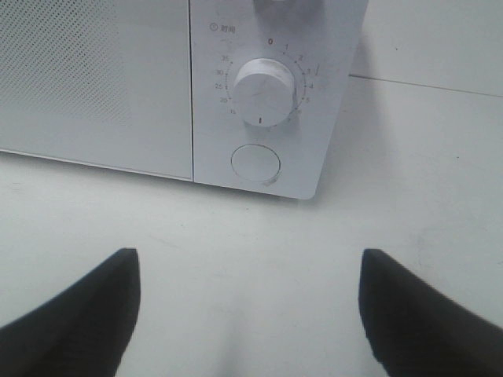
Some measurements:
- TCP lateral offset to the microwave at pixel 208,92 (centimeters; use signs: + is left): 2.4
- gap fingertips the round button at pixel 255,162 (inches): 6.4
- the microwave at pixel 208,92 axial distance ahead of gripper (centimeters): 14.9
